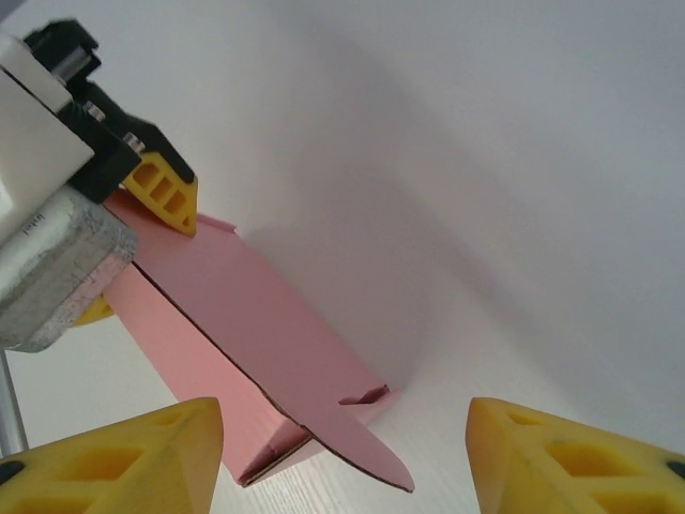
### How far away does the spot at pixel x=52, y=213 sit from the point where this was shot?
0.101 meters

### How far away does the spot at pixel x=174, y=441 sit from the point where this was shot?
0.070 meters

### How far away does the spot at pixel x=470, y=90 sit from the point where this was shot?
0.276 meters

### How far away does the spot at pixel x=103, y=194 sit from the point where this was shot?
0.109 meters

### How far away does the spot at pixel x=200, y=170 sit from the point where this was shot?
0.326 meters

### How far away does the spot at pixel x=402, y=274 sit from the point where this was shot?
0.252 meters

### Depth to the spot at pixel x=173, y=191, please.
0.196 meters

